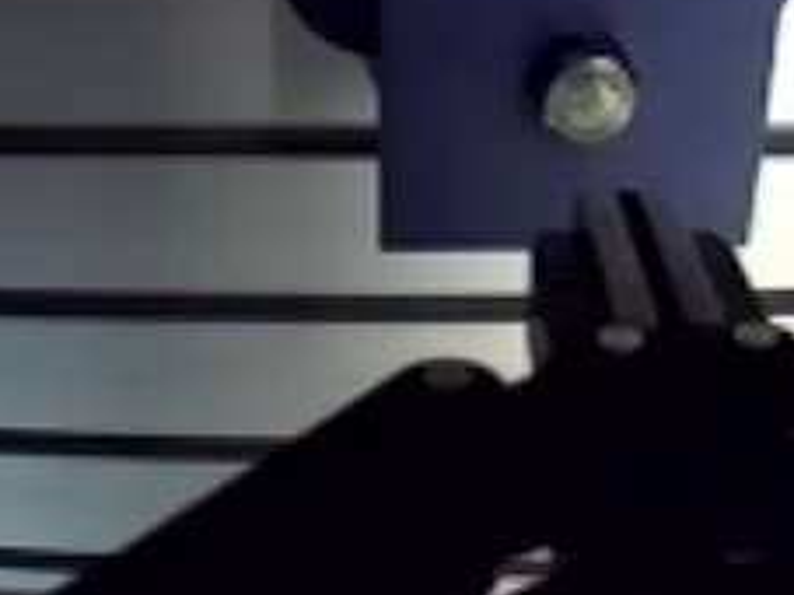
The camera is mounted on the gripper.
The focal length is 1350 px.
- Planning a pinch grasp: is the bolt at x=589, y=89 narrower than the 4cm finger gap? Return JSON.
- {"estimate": true}
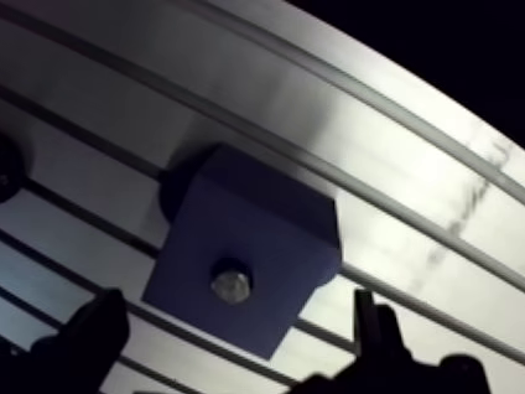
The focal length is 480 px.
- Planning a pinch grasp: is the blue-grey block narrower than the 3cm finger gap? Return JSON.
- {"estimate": false}
